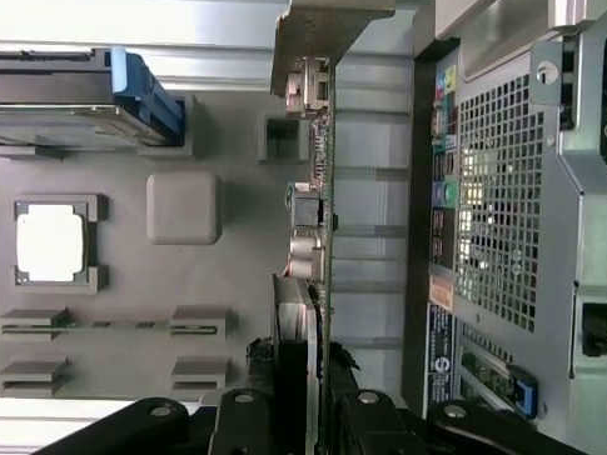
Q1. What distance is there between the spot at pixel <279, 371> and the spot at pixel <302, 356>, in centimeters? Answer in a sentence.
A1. The actual distance between the spot at pixel <279, 371> and the spot at pixel <302, 356> is close to 0.7 cm.

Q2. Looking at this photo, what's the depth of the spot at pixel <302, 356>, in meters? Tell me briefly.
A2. The spot at pixel <302, 356> sits 0.130 m from the camera.

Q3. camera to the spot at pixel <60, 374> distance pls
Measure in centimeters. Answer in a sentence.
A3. Looking through the camera, the spot at pixel <60, 374> is about 32.5 cm away.

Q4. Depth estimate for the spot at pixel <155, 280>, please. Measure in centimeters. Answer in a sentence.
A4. From where the picture was taken, the spot at pixel <155, 280> is about 33.2 cm away.

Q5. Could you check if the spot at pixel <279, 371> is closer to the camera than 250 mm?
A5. Yes.

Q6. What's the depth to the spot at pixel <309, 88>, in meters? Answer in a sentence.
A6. Relative to the camera, the spot at pixel <309, 88> sits at a depth of 0.136 m.

